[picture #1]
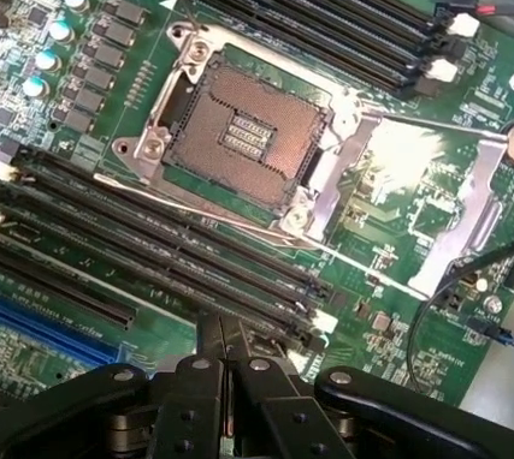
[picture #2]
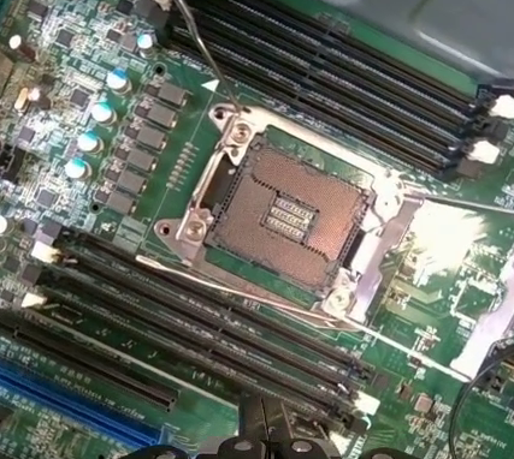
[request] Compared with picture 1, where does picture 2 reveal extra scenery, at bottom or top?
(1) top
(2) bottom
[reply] 1
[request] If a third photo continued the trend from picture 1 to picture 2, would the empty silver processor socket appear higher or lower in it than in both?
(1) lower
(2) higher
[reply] 1
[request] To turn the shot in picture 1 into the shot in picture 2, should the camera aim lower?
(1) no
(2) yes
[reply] 1
